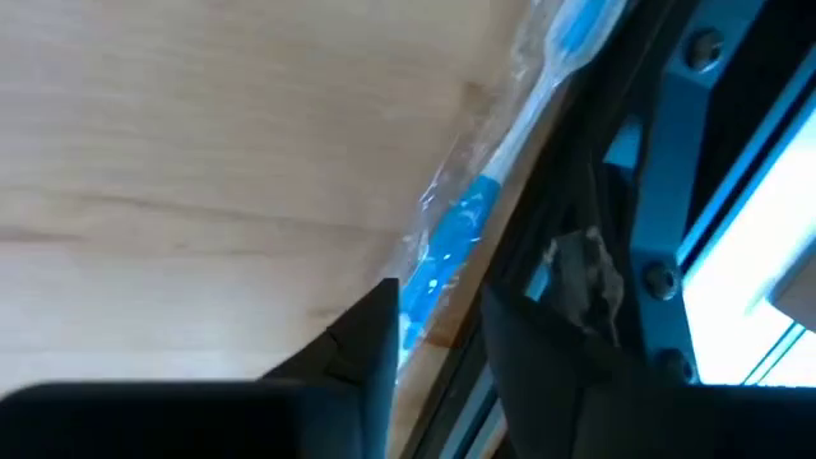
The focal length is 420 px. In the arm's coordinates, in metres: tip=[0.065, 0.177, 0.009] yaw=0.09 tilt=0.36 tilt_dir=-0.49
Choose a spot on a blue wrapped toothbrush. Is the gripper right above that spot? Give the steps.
Blue wrapped toothbrush: at (445, 242)
Spot straight below the gripper: (417, 249)
Error right in the image ~ 0.008 m
Error up in the image ~ 0.001 m
Image right, in the arm's axes = (cos(yaw), sin(yaw)) = (cos(0.09), sin(0.09)) = (0.996, 0.090)
Image up, in the arm's axes = (-sin(yaw), cos(yaw)) = (-0.090, 0.996)
Move = error right * image right + error up * image up = 0.008 * (0.996, 0.090) + 0.001 * (-0.090, 0.996) = (0.008, 0.002) m
Target = tip + move = (0.065, 0.177) + (0.008, 0.002) = (0.073, 0.179) m
Length of the move = sqrt(0.008**2 + 0.002**2) = 0.008 m
Lined up (within 0.02 m)? 0.008 < 0.02, so yes
